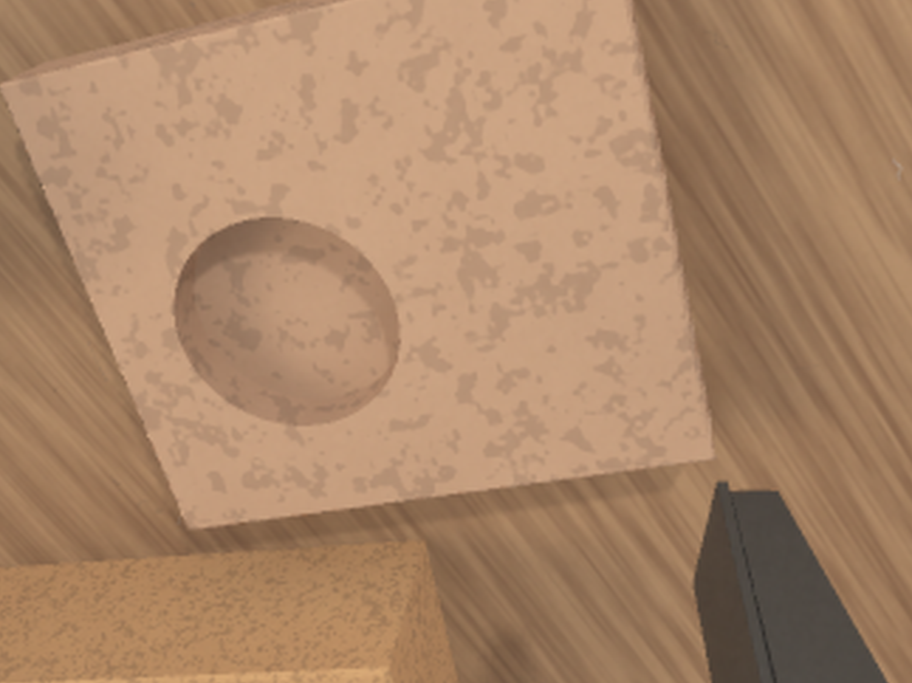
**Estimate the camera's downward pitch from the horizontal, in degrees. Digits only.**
61

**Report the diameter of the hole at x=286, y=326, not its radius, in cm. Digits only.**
3.2

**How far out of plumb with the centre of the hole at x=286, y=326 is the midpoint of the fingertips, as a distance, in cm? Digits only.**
1.1

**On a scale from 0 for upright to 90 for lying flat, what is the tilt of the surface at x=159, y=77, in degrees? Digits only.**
90

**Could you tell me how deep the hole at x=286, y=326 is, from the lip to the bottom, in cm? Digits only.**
0.8

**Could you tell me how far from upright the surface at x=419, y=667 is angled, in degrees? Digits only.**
0

